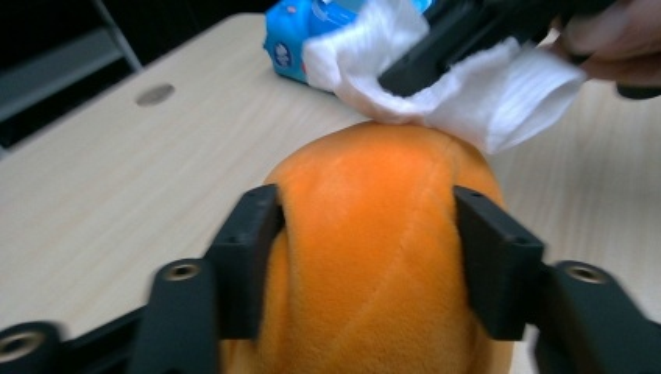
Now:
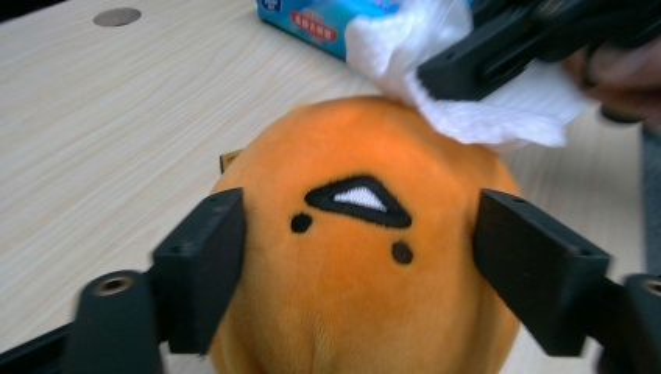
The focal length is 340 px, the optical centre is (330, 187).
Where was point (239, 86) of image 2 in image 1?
[260, 144]
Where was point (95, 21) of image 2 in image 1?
[138, 102]
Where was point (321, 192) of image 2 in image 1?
moved
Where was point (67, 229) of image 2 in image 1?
[116, 303]
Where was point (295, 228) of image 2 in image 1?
moved
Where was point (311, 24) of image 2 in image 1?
hidden
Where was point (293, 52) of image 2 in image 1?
[309, 101]
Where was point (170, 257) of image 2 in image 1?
on the gripper
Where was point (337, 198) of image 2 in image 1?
moved
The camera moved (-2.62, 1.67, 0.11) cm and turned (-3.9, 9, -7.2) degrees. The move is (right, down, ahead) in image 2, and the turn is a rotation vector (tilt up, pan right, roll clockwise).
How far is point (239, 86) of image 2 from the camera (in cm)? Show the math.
In image 1: (260, 144)
Lens distortion: small
With the camera's turn undone = (260, 144) rotated by (3.9, -9, 7.2) degrees = (209, 105)
Parallax in x = 209 − 239 = -30 px
Pixels from centre = 209 − 330 = -121 px
Depth = (focal length × move right − pixels from centre × move ahead) ÷ parallax = (340 × (-2.62) − (-121) × 0.11) ÷ (-30) = (-890.8 − (-13.31)) ÷ (-30) = -877.49 ÷ (-30) = 29.2 cm
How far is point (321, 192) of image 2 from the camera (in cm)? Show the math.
In image 1: it moved, so can't triangulate
Depth ≈ 9.5 cm
